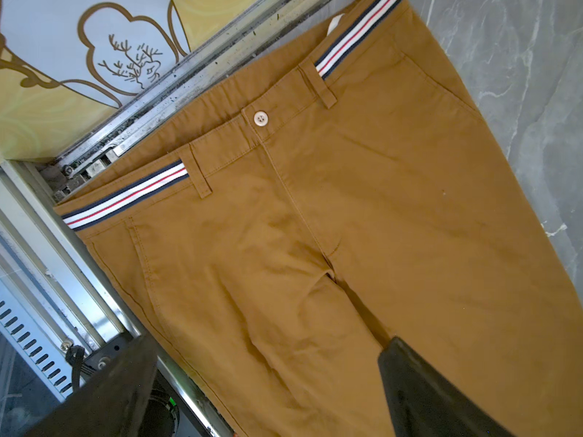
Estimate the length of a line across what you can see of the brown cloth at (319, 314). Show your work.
Physical span ≈ 45.1 cm
Edge pixels: (198, 385), (523, 195)
Span in the image = √((523 − 198)² + (385 − 195)²) = 376 px
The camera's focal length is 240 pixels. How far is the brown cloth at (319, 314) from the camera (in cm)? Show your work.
Depth = focal length × physical span ÷ span in the image = 240 × 45.1 ÷ 376 = 28.8 cm
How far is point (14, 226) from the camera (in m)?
0.282
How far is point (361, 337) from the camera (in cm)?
28.9
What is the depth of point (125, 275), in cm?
27.1
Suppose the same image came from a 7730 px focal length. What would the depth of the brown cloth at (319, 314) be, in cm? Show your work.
Depth = focal length × physical span ÷ span in the image = 7730 × 45.1 ÷ 376 = 927.2 cm
